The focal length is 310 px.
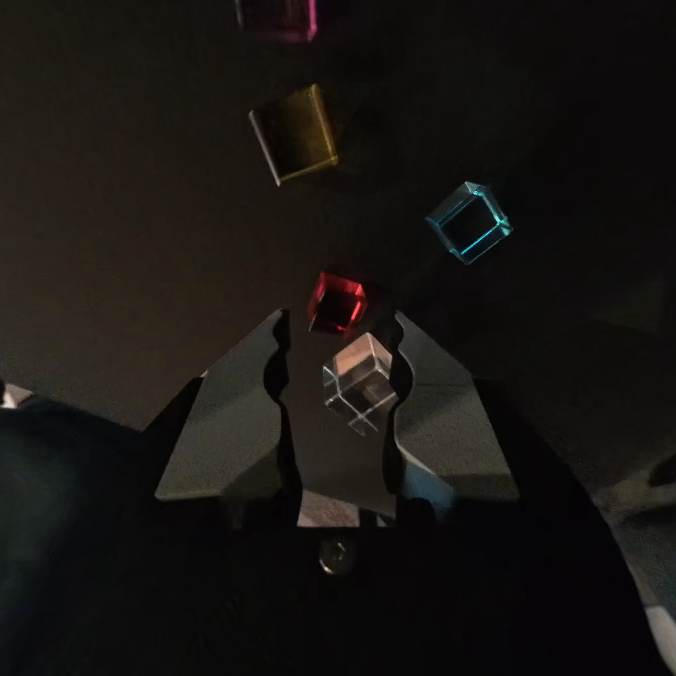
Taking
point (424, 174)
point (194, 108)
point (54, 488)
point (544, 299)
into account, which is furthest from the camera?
point (54, 488)

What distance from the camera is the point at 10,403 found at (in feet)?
2.007

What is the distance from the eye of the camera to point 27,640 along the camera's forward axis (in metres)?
0.324

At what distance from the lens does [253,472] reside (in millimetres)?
67

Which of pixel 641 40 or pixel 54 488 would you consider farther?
pixel 54 488

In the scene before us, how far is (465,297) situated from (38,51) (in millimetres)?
209

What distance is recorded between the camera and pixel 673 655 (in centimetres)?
130.5

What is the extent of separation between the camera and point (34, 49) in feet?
0.357

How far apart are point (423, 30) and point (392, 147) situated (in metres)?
0.039

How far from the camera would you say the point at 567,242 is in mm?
165

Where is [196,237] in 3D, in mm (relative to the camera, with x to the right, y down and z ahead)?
(-70, -50, 153)

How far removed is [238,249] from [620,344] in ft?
0.796

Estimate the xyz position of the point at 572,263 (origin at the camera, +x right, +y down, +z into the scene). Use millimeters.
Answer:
(131, -42, 171)

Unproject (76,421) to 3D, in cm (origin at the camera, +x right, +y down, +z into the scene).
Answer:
(-40.8, 12.9, 48.0)

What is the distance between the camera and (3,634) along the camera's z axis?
31.4 centimetres

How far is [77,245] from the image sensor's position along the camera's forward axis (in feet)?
0.494

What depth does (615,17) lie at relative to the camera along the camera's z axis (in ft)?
0.391

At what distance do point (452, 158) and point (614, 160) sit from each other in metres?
0.078

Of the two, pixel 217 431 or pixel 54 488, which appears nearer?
pixel 217 431

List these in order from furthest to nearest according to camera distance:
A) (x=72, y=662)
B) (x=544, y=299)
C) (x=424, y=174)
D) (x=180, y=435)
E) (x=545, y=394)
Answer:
(x=545, y=394) → (x=544, y=299) → (x=424, y=174) → (x=180, y=435) → (x=72, y=662)

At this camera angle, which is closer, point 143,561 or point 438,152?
point 143,561

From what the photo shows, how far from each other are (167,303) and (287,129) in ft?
0.368

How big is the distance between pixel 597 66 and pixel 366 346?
0.521ft
